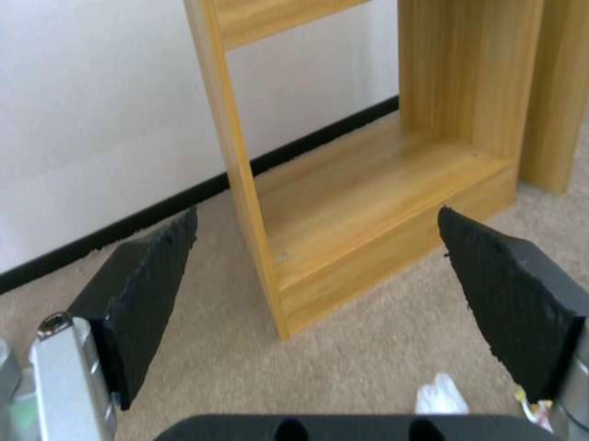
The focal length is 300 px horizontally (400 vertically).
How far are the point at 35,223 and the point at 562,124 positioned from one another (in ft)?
4.31

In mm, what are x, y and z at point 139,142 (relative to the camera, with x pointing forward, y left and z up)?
(920, 485, 179)

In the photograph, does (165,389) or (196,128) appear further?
(196,128)

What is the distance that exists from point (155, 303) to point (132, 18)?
0.93 m

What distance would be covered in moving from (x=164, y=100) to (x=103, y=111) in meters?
0.17

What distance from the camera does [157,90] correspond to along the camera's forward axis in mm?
890

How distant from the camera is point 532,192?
2.023 feet

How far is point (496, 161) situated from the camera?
0.57 meters

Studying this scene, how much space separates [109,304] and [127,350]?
0.01 meters

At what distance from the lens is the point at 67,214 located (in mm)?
913

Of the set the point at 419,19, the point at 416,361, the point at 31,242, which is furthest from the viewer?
the point at 31,242

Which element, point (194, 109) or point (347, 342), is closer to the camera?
point (347, 342)

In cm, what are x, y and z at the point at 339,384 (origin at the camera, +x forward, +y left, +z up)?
(43.5, -6.3, -18.1)

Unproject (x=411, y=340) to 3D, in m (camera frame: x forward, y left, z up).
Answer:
(0.456, -0.177, -0.140)

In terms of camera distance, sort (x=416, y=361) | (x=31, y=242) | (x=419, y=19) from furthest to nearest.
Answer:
(x=31, y=242)
(x=419, y=19)
(x=416, y=361)

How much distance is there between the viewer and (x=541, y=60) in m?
0.52

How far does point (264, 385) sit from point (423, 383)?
0.760ft

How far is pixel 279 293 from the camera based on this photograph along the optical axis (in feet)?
1.62

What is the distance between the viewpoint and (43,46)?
770 mm

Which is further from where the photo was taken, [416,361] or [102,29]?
[102,29]

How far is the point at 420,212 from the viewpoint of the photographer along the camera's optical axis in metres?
0.54

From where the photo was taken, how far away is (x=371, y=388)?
1.381 ft

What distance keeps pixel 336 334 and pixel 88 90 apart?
0.84m
